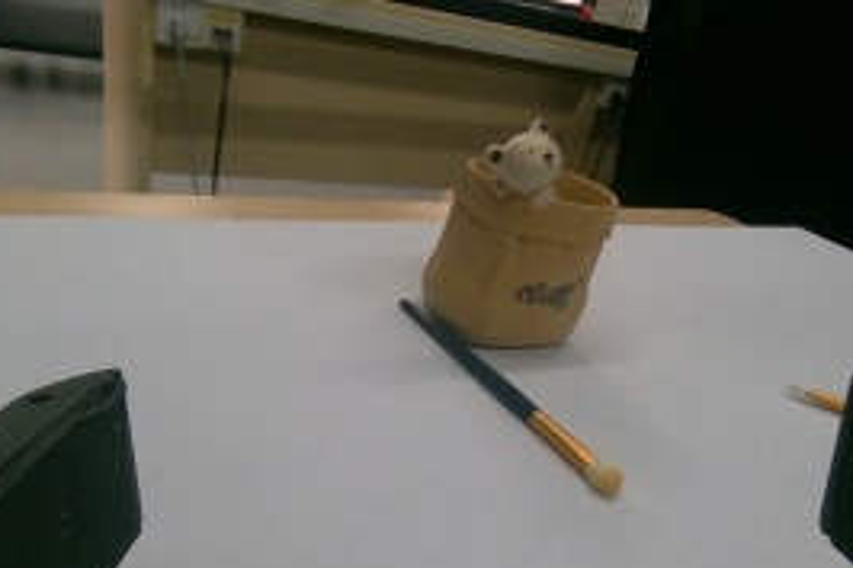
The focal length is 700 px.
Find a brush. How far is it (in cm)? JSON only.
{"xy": [604, 473], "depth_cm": 26.1}
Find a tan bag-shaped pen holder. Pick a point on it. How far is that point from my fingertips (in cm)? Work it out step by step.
Where the fingertips would meet: pixel (468, 397), depth ≈ 11.2 cm
Tan bag-shaped pen holder: pixel (517, 251), depth ≈ 31.8 cm
Forward = object depth - fingertip depth = 31.8 - 11.2 = 20.6 cm
Right of the fingertips ≈ 4.1 cm
Down from the fingertips ≈ -6.3 cm
Total distance = √(forward² + right² + down²) = √(20.6² + 4.1² + (-6.3)²) = 21.9 cm
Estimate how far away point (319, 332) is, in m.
0.325
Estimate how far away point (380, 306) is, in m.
0.363
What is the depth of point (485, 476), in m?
0.257
